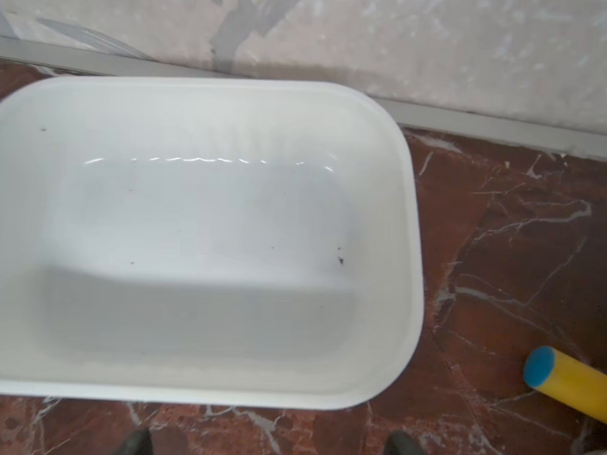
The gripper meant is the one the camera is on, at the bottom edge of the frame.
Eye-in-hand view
the yellow stick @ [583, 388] left/right of gripper ... Right.
gripper approach offset of the yellow stick ... 76 mm.
